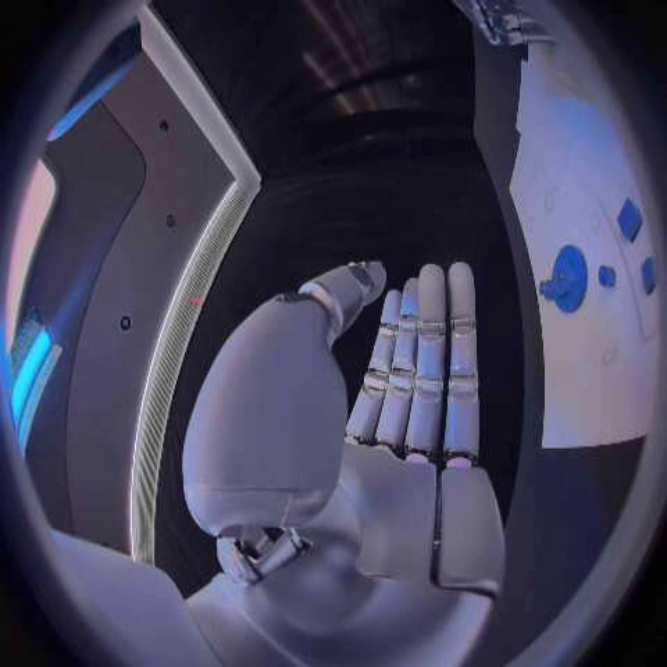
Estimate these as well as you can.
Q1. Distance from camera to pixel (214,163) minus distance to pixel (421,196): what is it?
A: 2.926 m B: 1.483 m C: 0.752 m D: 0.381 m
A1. D: 0.381 m

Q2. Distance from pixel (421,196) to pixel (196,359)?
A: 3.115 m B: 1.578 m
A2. B: 1.578 m

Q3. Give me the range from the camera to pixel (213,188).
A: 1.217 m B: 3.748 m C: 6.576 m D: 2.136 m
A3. A: 1.217 m

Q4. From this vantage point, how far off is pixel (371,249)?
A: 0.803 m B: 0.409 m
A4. A: 0.803 m

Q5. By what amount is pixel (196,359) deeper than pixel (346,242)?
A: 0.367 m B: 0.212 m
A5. B: 0.212 m

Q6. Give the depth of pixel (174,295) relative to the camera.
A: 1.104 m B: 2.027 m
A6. A: 1.104 m

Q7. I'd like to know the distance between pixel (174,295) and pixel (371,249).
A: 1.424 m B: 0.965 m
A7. A: 1.424 m

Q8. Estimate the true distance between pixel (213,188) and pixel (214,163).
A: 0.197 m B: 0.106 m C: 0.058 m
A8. A: 0.197 m

